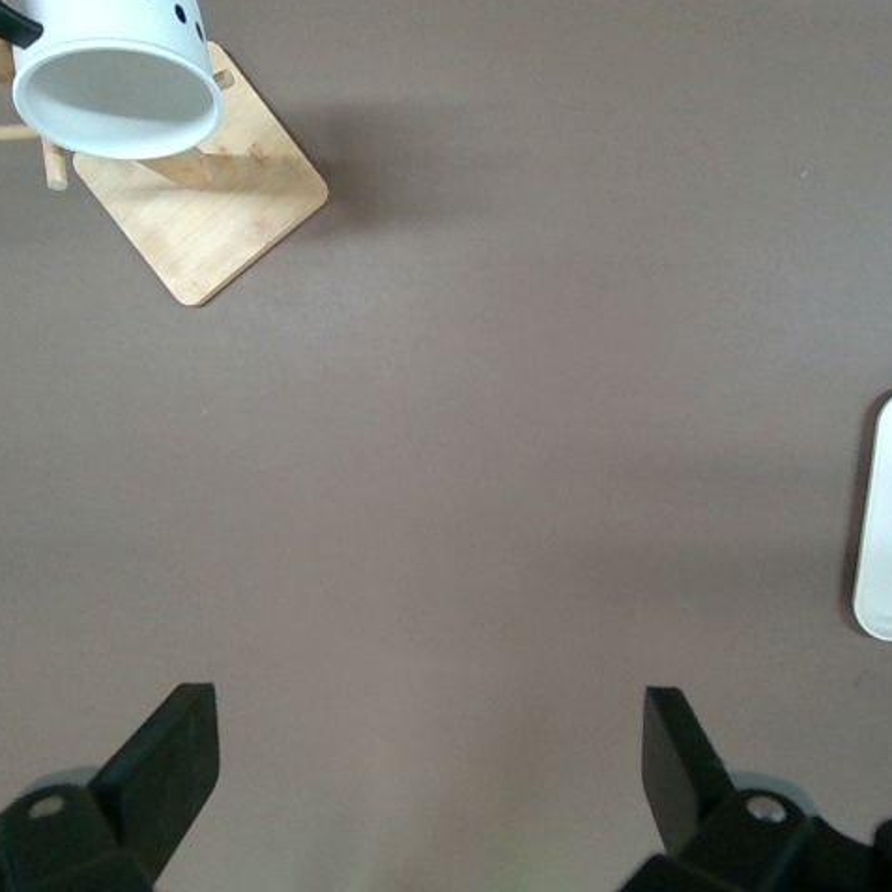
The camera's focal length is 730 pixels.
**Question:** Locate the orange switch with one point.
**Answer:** Can't see any orange switch.

